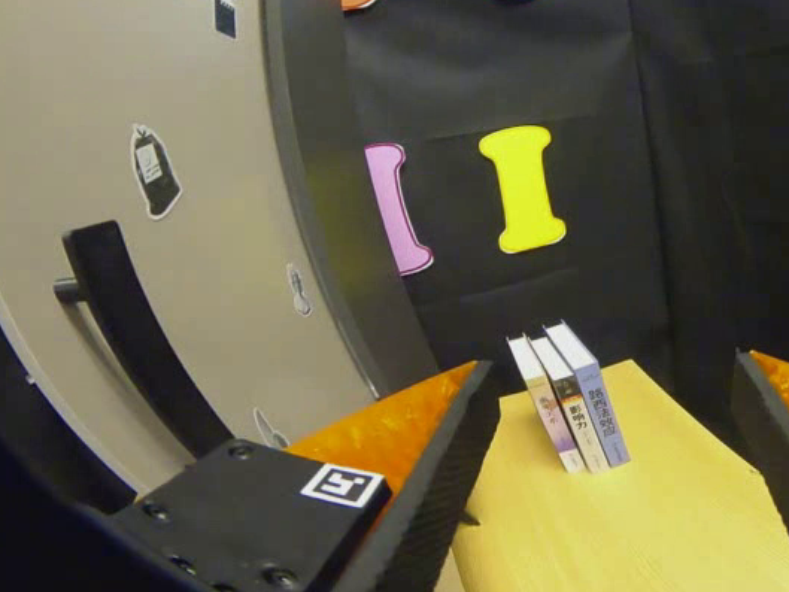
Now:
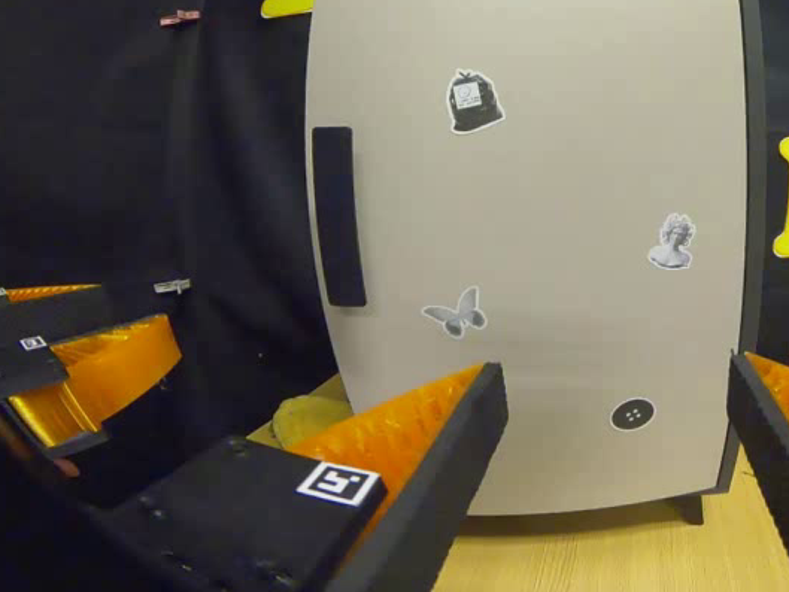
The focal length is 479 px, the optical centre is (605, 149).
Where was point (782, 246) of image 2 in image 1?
[507, 243]
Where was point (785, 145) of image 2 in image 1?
[485, 144]
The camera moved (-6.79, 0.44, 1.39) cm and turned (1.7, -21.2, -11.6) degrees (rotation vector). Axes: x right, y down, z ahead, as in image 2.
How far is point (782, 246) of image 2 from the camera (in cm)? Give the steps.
In image 1: (507, 243)
Lens distortion: too large to triangulate
Depth by eye: about 25.9 cm
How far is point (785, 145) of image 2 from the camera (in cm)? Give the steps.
In image 1: (485, 144)
Lens distortion: too large to triangulate
Depth by eye: about 25.9 cm
